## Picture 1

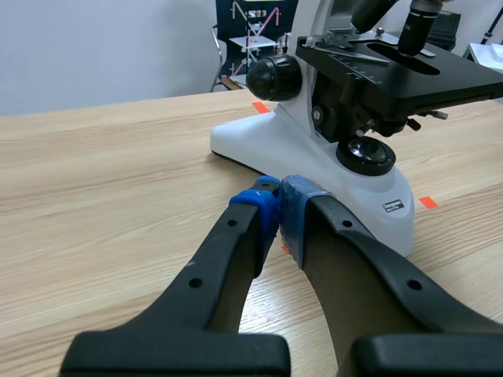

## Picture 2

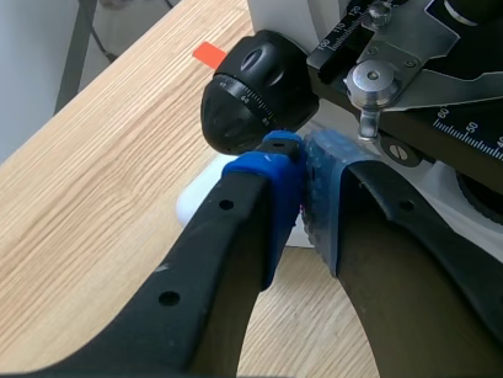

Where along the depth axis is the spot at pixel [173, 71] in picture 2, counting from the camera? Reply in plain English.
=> Roughly 44.5 centimetres from the viewpoint.
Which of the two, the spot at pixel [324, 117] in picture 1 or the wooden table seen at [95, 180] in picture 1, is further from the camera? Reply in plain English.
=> It would be the wooden table seen at [95, 180] in picture 1.
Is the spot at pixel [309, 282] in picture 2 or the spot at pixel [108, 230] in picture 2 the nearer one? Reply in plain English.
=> The spot at pixel [309, 282] in picture 2, it seems.
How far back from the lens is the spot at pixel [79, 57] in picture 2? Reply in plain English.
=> 152.0 centimetres, roughly.
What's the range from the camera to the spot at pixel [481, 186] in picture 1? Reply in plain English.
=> Its depth is about 45.8 centimetres.
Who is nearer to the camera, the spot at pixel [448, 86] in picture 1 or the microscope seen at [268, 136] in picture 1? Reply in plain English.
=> The nearer one is the spot at pixel [448, 86] in picture 1.
